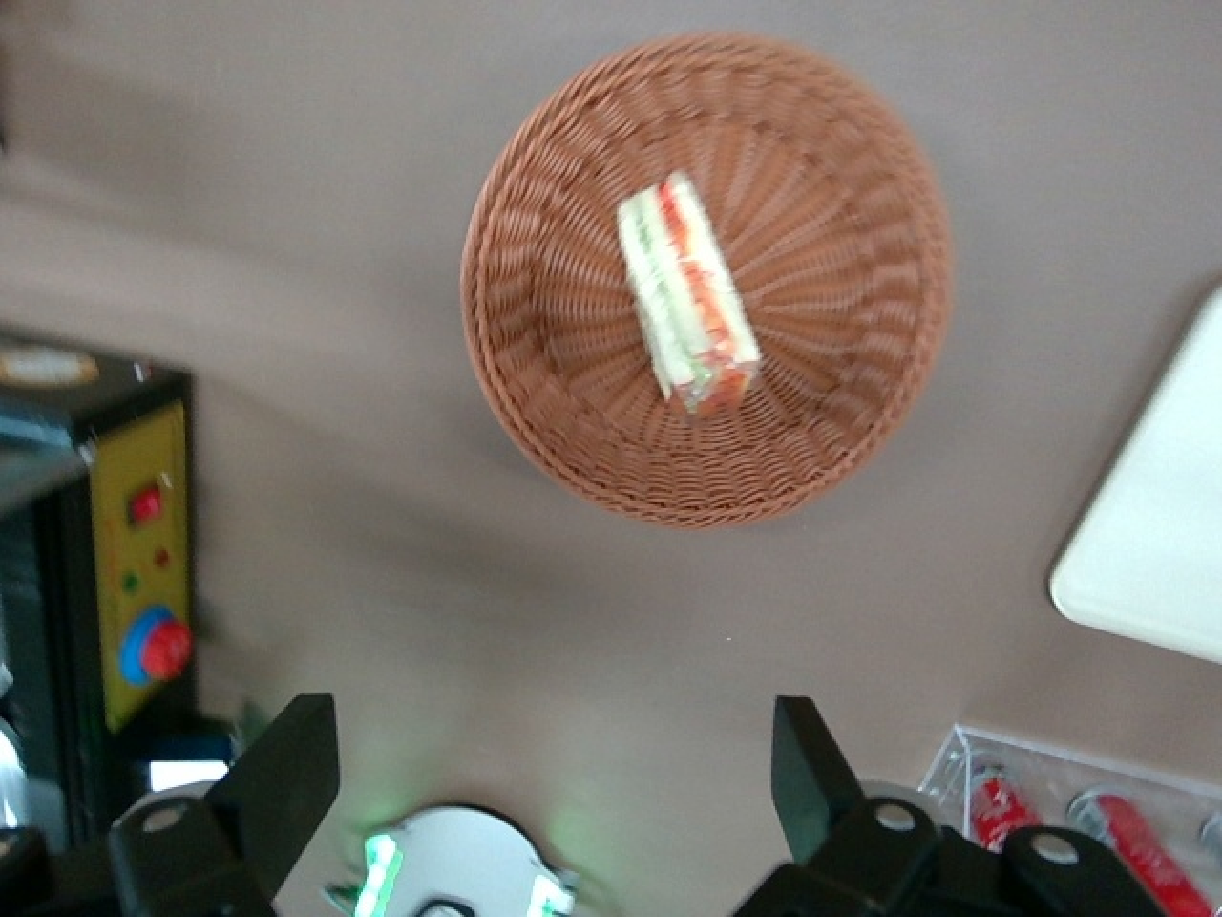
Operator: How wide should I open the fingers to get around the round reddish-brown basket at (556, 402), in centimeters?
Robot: about 28.9 centimeters
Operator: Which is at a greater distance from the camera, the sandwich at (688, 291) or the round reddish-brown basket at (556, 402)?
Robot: the round reddish-brown basket
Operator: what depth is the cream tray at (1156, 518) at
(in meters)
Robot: about 0.528 meters
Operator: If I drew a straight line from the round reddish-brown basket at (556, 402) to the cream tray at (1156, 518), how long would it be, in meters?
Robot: about 0.437 meters
